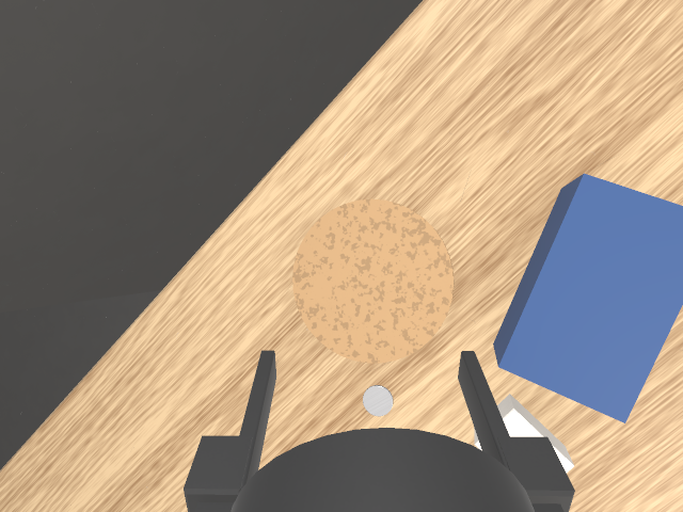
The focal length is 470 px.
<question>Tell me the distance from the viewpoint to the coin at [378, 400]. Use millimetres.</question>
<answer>Depth: 279 mm.</answer>
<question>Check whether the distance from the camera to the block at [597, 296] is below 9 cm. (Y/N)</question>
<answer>N</answer>
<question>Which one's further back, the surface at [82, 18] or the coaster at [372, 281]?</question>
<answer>The surface at [82, 18] sits farther back.</answer>
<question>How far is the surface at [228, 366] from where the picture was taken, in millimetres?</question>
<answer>About 307 mm.</answer>
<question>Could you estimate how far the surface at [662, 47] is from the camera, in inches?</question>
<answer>It's about 9.4 in away.</answer>
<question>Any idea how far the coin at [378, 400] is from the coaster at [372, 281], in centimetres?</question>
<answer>I get 7.1 cm.</answer>
